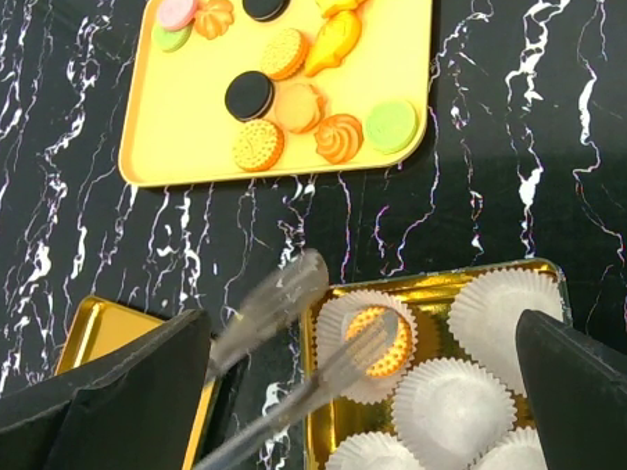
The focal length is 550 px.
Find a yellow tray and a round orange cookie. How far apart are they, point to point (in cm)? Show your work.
Yellow tray: at (178, 133), depth ≈ 51.4 cm
Round orange cookie: at (283, 57), depth ≈ 46.5 cm
Offset across the image ≈ 12.1 cm
Depth offset = 51.4 - 46.5 = 4.9 cm
Total distance = sqrt(offset across the image^2 + depth offset^2) = sqrt(12.1^2 + 4.9^2) = 13.1 cm
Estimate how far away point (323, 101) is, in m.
0.455
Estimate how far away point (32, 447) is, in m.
0.072
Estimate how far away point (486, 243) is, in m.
0.383
